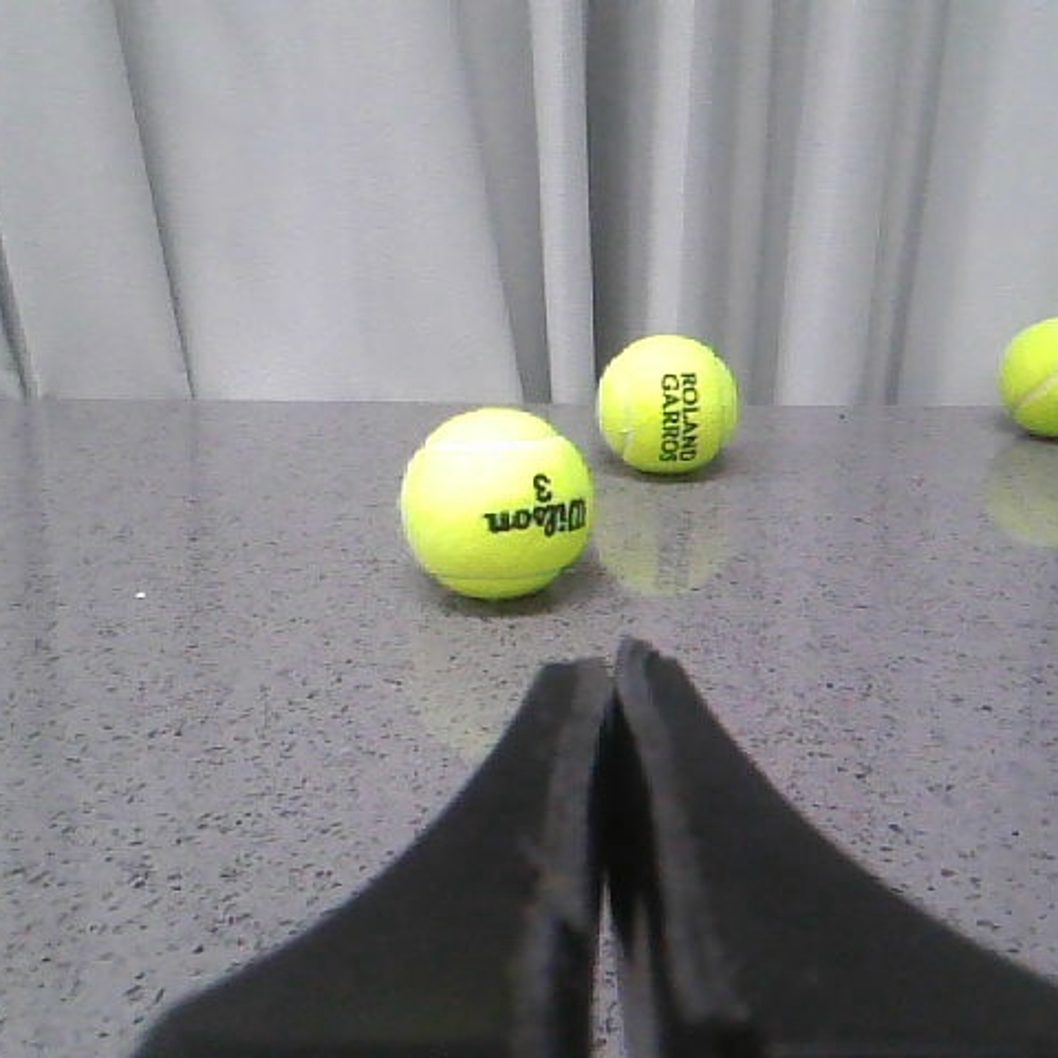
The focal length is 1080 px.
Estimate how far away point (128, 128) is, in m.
0.588
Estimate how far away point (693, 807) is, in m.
0.085
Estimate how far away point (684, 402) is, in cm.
49.5
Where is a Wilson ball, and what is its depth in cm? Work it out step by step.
Position in the image: (497, 486)
Opposite edges: (429, 571), (563, 437)
Span in pixels = sqrt((563 - 429)**2 + (571 - 437)**2) = 190 px
Actual span ~ 6.5 cm
Distance from the camera = focal length * actual span / span in pixels = 1080 * 6.5 / 190 = 36.9 cm
